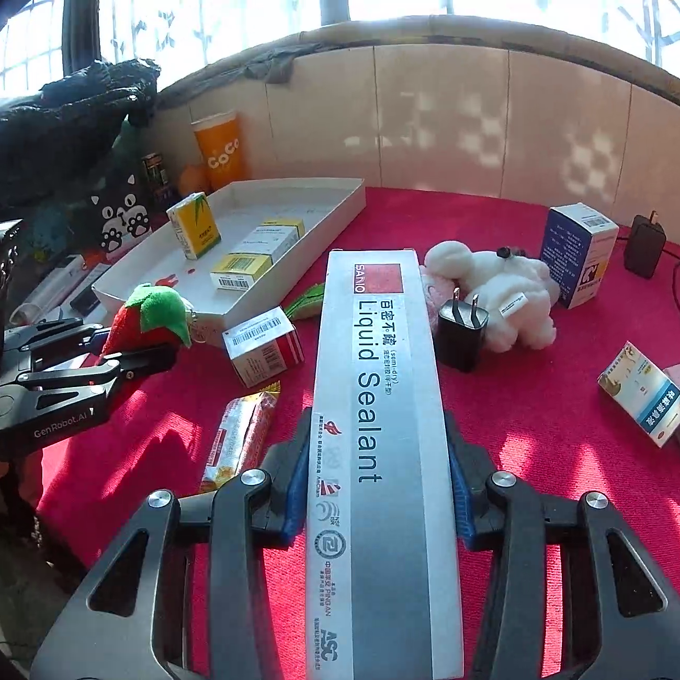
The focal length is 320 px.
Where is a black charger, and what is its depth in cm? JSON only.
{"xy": [462, 331], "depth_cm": 19.4}
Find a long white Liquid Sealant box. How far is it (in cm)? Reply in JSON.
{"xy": [381, 418], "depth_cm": 10.0}
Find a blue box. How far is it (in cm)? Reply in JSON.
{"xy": [579, 252], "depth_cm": 21.9}
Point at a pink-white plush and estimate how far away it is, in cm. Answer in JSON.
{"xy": [500, 298], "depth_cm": 20.0}
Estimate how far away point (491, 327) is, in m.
0.199
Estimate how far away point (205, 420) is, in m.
0.197
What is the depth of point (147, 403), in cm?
20.7
